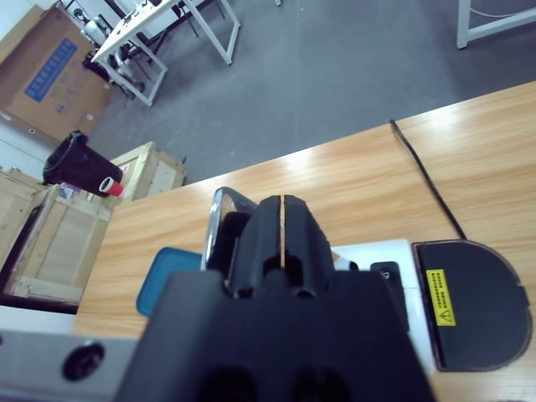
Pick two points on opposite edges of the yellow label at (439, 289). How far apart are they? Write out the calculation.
Actual span ≈ 4.5 cm
Edges: (435, 270), (446, 324)
Apparent span = √((446 - 435)² + (324 - 270)²) = 55 px
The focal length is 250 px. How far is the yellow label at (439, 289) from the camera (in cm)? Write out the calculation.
Depth = focal length × actual span / apparent span = 250 × 4.5 / 55 = 20.5 cm
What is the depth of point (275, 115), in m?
1.973
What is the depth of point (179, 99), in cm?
298.9
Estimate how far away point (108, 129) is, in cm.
379.1
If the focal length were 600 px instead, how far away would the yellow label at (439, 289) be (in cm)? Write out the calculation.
Depth = focal length × actual span / apparent span = 600 × 4.5 / 55 = 49.1 cm
